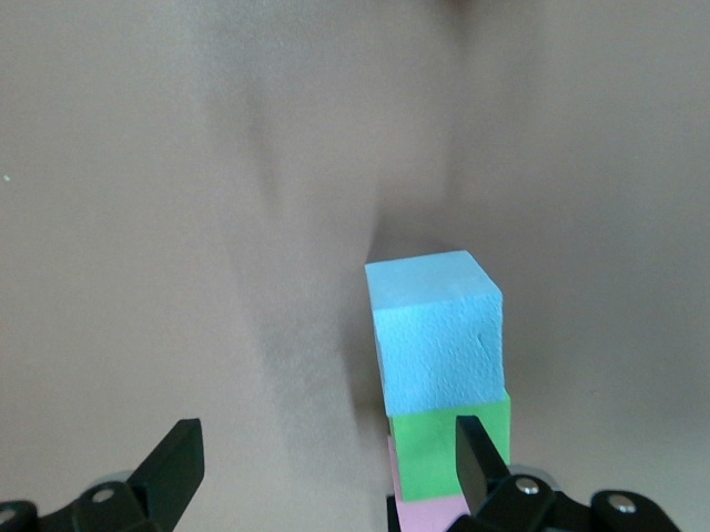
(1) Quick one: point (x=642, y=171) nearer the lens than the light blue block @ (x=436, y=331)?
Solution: nope
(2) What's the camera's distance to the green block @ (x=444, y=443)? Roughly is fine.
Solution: 19 cm
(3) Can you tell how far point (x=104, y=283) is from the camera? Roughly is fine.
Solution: 24 cm
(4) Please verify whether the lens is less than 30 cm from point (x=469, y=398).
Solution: yep
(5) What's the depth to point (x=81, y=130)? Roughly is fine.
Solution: 21 cm
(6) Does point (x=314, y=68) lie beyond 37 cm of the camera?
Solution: nope
